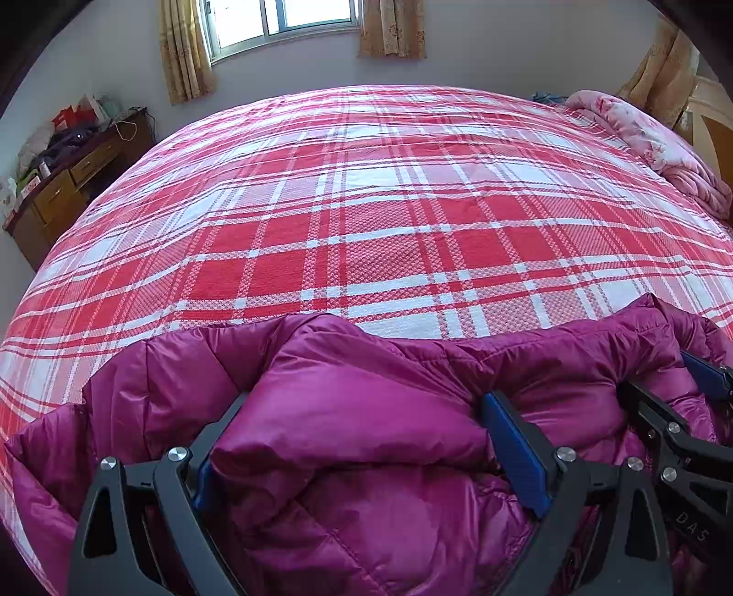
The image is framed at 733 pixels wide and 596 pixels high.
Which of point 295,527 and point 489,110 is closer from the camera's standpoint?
point 295,527

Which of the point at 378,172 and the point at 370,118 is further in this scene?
the point at 370,118

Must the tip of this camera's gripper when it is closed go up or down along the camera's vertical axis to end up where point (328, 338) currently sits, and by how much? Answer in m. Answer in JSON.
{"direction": "up", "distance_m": 0.027}

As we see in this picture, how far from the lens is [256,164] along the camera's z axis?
0.881 feet

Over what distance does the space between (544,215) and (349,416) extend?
0.676 ft

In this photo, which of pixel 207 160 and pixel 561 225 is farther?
pixel 207 160

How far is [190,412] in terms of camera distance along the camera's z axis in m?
0.088

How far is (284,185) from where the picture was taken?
0.739ft

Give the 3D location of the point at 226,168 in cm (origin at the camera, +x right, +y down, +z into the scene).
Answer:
(-17.5, -17.8, 27.9)

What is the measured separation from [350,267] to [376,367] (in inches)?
2.95

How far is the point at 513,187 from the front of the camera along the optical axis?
0.206 m

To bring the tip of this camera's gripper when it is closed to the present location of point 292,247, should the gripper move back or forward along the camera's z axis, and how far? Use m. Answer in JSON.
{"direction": "forward", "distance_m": 0.038}

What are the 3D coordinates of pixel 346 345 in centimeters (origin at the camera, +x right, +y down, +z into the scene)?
(-0.8, 1.1, 9.6)

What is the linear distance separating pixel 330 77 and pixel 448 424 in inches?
72.23

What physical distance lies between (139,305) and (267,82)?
180.0cm

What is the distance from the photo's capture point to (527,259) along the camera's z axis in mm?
151

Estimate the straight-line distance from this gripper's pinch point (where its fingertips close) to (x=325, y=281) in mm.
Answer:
61

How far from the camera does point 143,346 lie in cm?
9.5

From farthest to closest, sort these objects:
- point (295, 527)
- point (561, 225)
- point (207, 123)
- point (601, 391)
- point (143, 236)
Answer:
1. point (207, 123)
2. point (143, 236)
3. point (561, 225)
4. point (601, 391)
5. point (295, 527)

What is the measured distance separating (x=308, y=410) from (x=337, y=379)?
0.014 meters

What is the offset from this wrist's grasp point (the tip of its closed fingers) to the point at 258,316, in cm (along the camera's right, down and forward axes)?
(-5.7, -3.4, 0.7)

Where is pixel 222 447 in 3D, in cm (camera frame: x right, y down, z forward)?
(-4.1, 3.7, 6.5)

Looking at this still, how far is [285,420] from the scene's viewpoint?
0.072 metres

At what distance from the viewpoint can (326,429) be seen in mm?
72

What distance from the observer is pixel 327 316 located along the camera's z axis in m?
0.106

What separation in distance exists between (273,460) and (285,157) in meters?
0.306

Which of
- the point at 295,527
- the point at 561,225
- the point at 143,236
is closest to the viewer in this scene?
the point at 295,527
